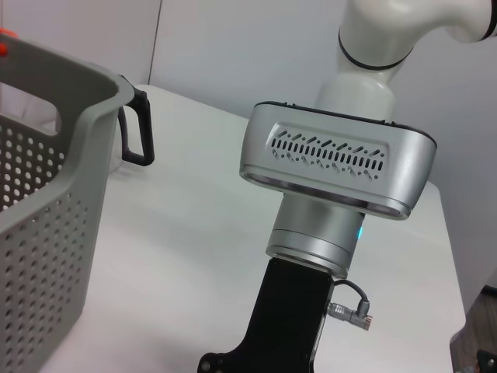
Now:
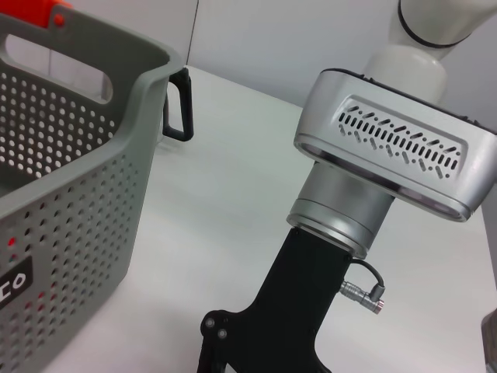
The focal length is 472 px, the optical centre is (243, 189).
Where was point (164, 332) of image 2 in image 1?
out of view
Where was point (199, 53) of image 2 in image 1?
[160, 72]
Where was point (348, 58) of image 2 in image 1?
[309, 75]
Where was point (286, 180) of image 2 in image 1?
[251, 202]
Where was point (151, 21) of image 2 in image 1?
[109, 42]
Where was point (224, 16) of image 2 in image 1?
[185, 35]
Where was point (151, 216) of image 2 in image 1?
[110, 247]
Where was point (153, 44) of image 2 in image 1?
[101, 74]
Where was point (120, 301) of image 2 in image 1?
[75, 343]
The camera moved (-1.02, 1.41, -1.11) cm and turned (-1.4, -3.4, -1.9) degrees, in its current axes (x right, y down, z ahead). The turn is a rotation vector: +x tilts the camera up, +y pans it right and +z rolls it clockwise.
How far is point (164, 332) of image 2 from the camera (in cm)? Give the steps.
In image 1: out of view, so can't triangulate
Estimated depth ≈ 36.6 cm
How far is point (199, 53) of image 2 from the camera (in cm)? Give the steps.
In image 1: (160, 72)
Lens distortion: small
Corrected for the turn = (160, 72) rotated by (1.4, 3.4, 1.9) degrees = (192, 58)
Shift in x = 192 − 199 = -7 px, too small to triangulate
Estimated depth ≈ 94.8 cm
